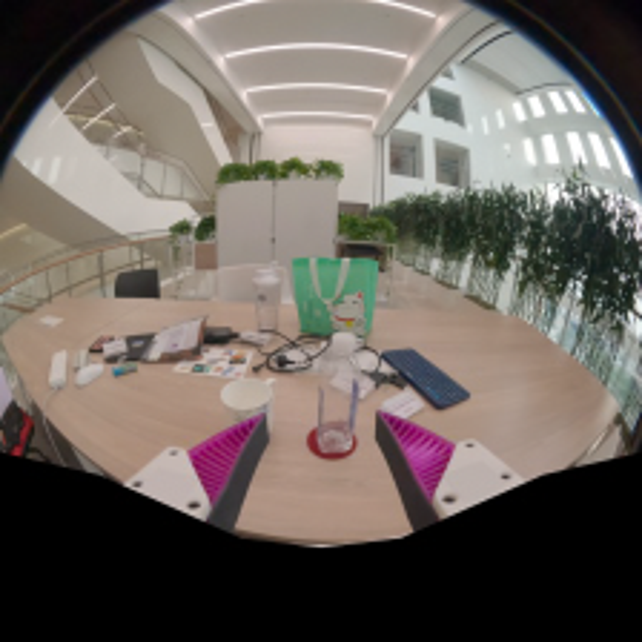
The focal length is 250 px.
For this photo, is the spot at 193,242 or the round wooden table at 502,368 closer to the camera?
It's the round wooden table at 502,368.
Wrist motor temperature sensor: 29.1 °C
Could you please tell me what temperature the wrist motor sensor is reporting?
The wrist motor temperature sensor reads 29.1 °C.
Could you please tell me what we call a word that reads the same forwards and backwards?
A palindrome
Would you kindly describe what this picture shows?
A gripper with two pink-and-black fingers faces a wooden table holding a green bag, a keyboard, cups, cables and other items, in a bright, modern building with plants.
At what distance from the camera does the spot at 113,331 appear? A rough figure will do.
That's 0.8 metres.
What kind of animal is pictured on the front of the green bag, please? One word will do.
Cat
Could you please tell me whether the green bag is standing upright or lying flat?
The green bag is standing upright.
